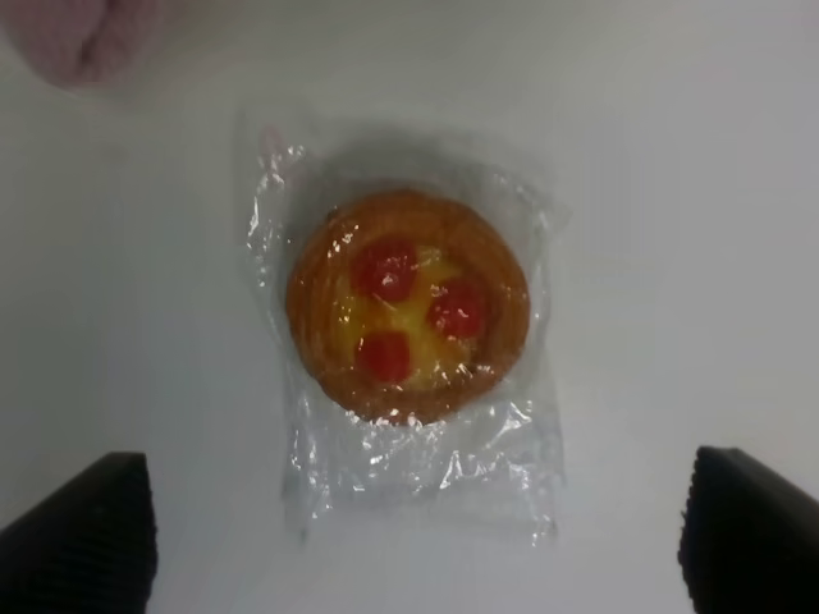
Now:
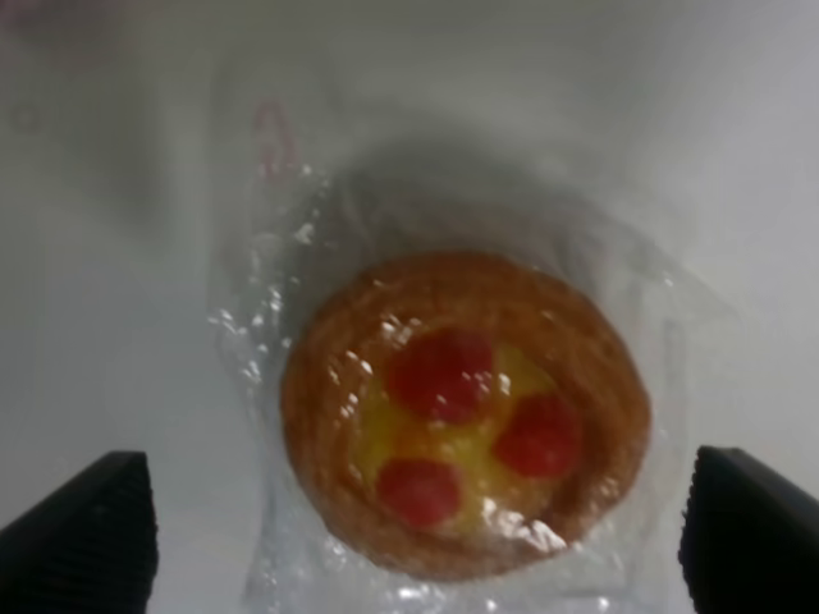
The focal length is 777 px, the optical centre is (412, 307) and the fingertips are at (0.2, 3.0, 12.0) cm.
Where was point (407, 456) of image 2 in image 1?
[370, 331]
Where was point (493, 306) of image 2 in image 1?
[411, 217]
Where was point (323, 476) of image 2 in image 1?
[317, 352]
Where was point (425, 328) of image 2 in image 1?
[369, 237]
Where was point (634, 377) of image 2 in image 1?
[508, 256]
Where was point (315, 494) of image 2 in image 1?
[314, 369]
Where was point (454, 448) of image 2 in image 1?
[401, 321]
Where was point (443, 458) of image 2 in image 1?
[394, 329]
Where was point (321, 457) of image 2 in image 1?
[315, 335]
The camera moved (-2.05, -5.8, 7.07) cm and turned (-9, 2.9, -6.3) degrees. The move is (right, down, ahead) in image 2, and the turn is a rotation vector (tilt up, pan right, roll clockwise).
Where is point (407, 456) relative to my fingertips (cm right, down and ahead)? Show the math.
In image 1: (370, 331)
Lens distortion: small
Corrected for the turn = (370, 331) rotated by (9, -2.9, 6.3) degrees = (334, 201)
Shift in y = 201 - 456 = -255 px
Pixels from centre = 201 - 307 = -106 px
Depth = (focal length · move down - pixels from centre · move ahead) / shift = (777 · (-5.8) - (-106) · 7.07) / (-255) = (-4506.6 - (-749.42)) / (-255) = -3757.18 / (-255) = 14.7 cm
Right of the camera = (x - centre x) · depth / focal length = (407 - 412) · 14.7 / 777 = -0.1 cm
Down from the camera = (y - centre y) · depth / focal length = (456 - 307) · 14.7 / 777 = 2.8 cm
Offset = (right, down, depth) - fingertips = (-0.1, 2.8, 14.7) - (0.2, 3.0, 12.0) = (-0.3, -0.2, 2.7) cm
Is that point where the fingertips would close? no
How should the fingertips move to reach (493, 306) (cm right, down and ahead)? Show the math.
In image 1: (411, 217)
Lens distortion: small
Corrected for the turn = (411, 217) rotated by (9, -2.9, 6.3) degrees = (388, 88)
Shift in y = 88 - 306 = -218 px
Pixels from centre = 88 - 307 = -219 px
Depth = (focal length · move down - pixels from centre · move ahead) / shift = (777 · (-5.8) - (-219) · 7.07) / (-218) = (-4506.6 - (-1548.33)) / (-218) = -2958.27 / (-218) = 13.6 cm
Right of the camera = (x - centre x) · depth / focal length = (493 - 412) · 13.6 / 777 = 1.4 cm
Down from the camera = (y - centre y) · depth / focal length = (306 - 307) · 13.6 / 777 = 0.0 cm
Offset = (right, down, depth) - fingertips = (1.4, 0.0, 13.6) - (0.2, 3.0, 12.0) = (1.2, -3.0, 1.6) cm
Is that point where the fingertips would close? no
